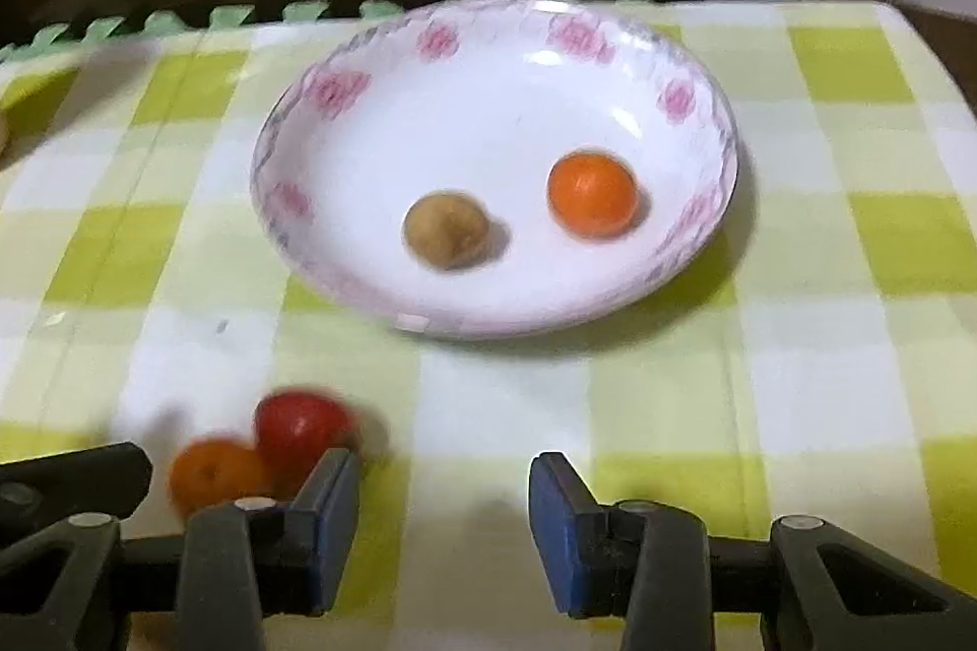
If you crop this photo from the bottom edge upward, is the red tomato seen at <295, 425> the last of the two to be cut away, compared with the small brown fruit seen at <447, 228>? no
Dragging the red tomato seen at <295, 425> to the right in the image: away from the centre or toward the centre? toward the centre
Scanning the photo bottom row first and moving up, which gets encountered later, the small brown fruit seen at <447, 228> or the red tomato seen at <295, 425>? the small brown fruit
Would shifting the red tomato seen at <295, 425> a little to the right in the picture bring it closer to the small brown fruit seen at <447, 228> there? yes
